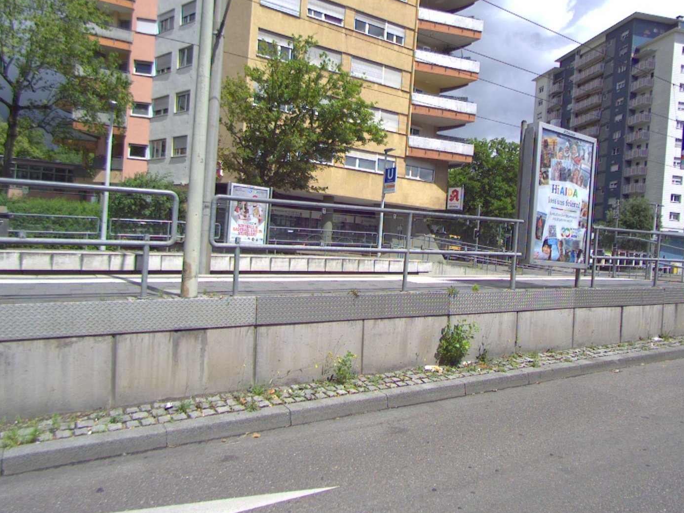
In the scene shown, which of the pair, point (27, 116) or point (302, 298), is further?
point (27, 116)

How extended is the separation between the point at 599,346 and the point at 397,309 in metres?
3.58

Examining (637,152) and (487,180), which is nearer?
(487,180)

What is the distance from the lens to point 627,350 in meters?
6.76

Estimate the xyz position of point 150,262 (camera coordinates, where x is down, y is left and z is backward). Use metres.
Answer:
(0.14, 4.85, -12.41)

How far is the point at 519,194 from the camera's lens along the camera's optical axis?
6.62 metres

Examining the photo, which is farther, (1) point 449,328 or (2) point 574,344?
(2) point 574,344

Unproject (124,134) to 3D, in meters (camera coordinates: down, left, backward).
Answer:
(-8.04, 14.80, -33.18)

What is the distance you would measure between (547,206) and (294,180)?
19357 mm

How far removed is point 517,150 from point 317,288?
3.55m

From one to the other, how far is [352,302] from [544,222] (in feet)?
10.8

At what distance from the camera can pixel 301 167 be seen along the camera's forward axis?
23.8m

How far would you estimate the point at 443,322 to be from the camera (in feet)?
18.8

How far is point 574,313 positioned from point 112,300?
611 centimetres

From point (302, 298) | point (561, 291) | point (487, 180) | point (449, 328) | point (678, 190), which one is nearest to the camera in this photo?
point (302, 298)

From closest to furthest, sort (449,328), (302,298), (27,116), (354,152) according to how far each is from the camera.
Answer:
(302,298), (449,328), (27,116), (354,152)

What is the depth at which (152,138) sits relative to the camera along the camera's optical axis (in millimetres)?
33156

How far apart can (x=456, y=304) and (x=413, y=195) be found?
1099 inches

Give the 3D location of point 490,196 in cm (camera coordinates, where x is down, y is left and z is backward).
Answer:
(-478, -1233, -4029)

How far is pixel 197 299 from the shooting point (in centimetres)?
427

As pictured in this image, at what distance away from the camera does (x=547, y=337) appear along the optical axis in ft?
22.3

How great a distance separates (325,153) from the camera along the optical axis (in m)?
25.6

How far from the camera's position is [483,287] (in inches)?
245
